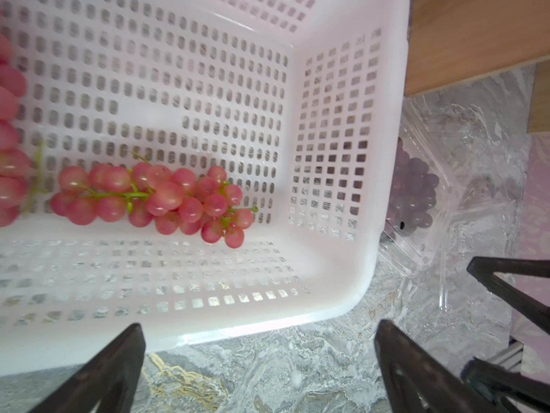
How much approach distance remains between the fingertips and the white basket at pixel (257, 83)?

The white basket at pixel (257, 83) is 0.206 m ahead.

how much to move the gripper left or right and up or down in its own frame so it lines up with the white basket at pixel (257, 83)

Aligning the claw with the white basket at pixel (257, 83) in gripper coordinates takes 0.003 m left and 0.078 m up.

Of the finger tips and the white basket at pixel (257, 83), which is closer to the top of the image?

The white basket at pixel (257, 83) is nearer the top of the image than the finger tips.

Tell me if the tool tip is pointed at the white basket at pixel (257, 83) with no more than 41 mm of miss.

nope

